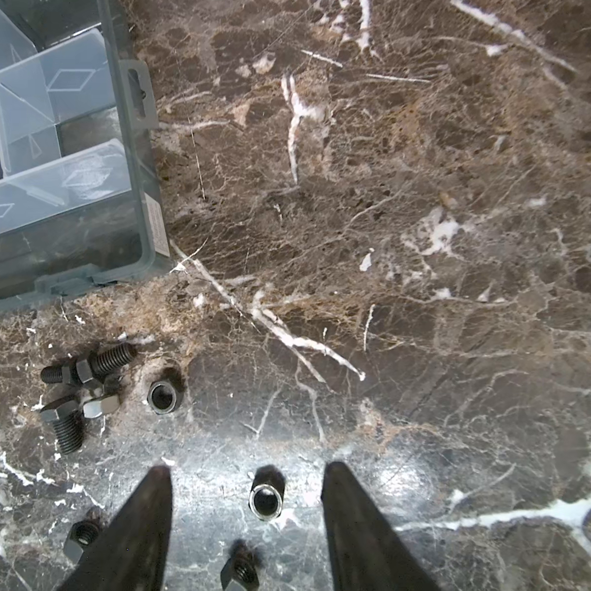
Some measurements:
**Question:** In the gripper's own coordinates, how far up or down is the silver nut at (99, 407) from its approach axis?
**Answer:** 7.0 centimeters down

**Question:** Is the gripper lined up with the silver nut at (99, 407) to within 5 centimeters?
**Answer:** no

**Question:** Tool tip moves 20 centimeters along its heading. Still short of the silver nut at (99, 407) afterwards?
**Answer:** no

